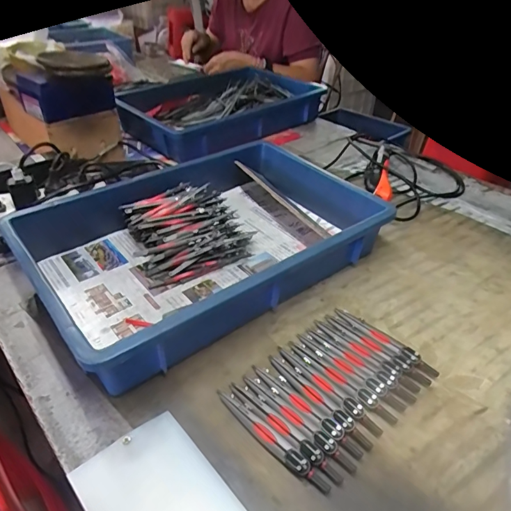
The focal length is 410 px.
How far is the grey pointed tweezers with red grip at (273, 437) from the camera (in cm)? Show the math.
Endpoints: (218, 392), (329, 492)
True size ≈ 13.2 cm
Apparent size = √((329 − 218)² + (492 − 392)²) = 149 px
Distance from the camera = focal length × true size ÷ apparent size = 410 × 13.2 ÷ 149 = 36.3 cm
